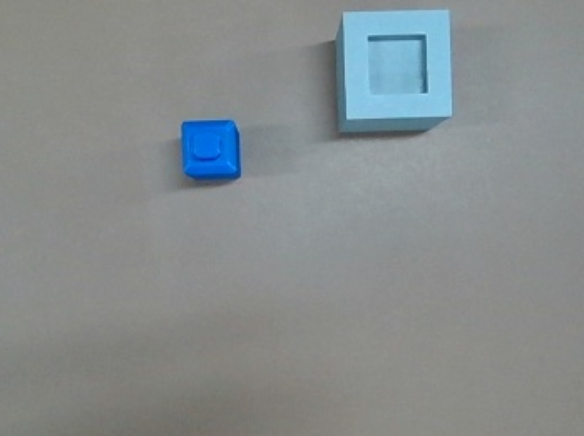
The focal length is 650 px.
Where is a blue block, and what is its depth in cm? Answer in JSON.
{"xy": [208, 141], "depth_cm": 54.9}
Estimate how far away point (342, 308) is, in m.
0.631
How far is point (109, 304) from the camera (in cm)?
62.3
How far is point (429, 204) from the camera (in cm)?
63.0
